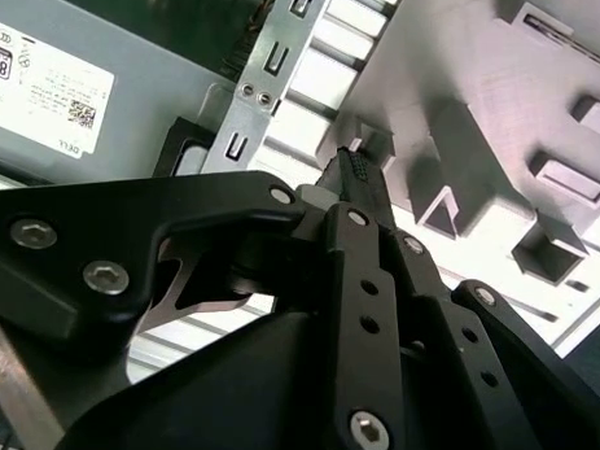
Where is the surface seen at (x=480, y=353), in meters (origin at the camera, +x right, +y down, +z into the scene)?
(0.033, 0.023, 0.092)

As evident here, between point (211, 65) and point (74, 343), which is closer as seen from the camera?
point (74, 343)

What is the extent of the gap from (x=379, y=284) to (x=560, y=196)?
0.34m

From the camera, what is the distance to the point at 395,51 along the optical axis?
13.13 inches

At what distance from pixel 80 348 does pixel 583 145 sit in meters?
0.38

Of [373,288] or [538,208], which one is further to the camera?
[538,208]

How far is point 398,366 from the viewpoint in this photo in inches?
3.17

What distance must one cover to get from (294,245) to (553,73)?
295mm

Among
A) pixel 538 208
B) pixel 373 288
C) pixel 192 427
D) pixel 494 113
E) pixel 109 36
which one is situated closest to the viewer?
pixel 192 427

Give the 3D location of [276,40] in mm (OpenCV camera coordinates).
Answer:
(-8, -63, 174)

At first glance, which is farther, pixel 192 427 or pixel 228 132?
pixel 228 132

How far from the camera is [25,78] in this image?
0.20m

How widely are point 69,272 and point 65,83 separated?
15.1 cm

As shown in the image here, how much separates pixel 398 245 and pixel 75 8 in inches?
5.81

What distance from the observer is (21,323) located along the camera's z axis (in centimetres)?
7.5

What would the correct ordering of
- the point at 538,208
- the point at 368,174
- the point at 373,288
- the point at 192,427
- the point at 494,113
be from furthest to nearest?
1. the point at 538,208
2. the point at 494,113
3. the point at 368,174
4. the point at 373,288
5. the point at 192,427

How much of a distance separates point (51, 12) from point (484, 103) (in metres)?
0.27

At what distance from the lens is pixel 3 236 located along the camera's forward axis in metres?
0.08

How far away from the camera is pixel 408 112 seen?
0.35m

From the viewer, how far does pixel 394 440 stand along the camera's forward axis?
0.219 ft

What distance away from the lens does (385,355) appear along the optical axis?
3.20 inches

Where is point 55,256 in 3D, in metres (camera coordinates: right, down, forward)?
(-0.036, 0.005, 0.077)

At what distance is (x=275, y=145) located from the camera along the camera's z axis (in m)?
0.38
